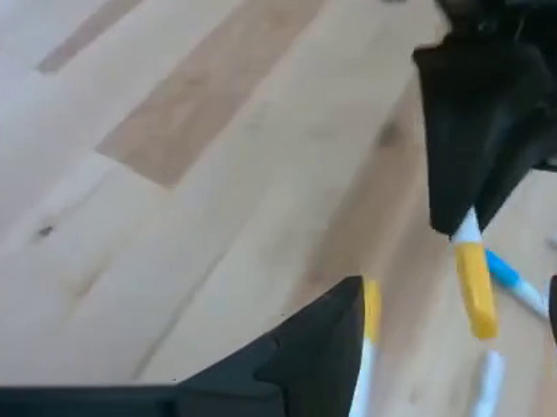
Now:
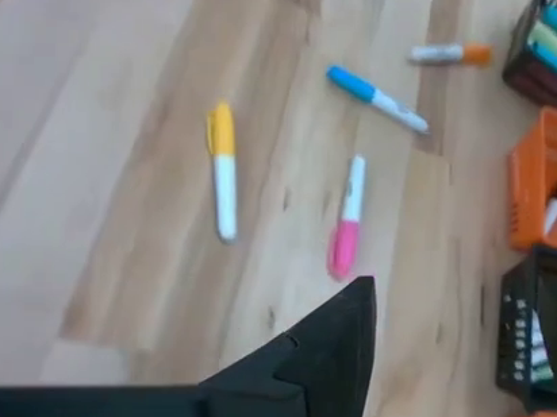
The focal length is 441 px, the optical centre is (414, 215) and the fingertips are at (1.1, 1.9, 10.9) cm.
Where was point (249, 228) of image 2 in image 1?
out of view
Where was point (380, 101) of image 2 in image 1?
[521, 288]
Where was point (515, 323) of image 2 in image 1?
out of view
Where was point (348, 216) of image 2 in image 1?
out of view
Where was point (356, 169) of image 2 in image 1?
[491, 370]
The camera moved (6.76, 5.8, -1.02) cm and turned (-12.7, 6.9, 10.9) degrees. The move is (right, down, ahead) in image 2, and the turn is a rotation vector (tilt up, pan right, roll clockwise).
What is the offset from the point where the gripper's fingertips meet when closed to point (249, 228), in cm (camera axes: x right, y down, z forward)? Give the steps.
Match in image 1: out of view, so can't triangulate
Depth by eye: about 27.6 cm
Right of the camera = (x - centre x) * depth / focal length = (249 - 414) * 27.6 / 441 = -10.3 cm
Down from the camera = (y - centre y) * depth / focal length = (228 - 215) * 27.6 / 441 = 0.8 cm
Offset = (right, down, depth) - fingertips = (-10.3, 0.8, 27.6) - (1.1, 1.9, 10.9) = (-11.4, -1.1, 16.7) cm
If I closed now, would that point be between the fingertips? no
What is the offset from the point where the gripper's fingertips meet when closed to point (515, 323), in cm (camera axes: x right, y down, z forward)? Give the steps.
Match in image 1: out of view, so can't triangulate
Depth by eye: about 30.9 cm
Right of the camera = (x - centre x) * depth / focal length = (515 - 414) * 30.9 / 441 = 7.1 cm
Down from the camera = (y - centre y) * depth / focal length = (323 - 215) * 30.9 / 441 = 7.6 cm
Offset = (right, down, depth) - fingertips = (7.1, 7.6, 30.9) - (1.1, 1.9, 10.9) = (6.0, 5.7, 20.0) cm
If I closed now, would that point be between the fingertips? no
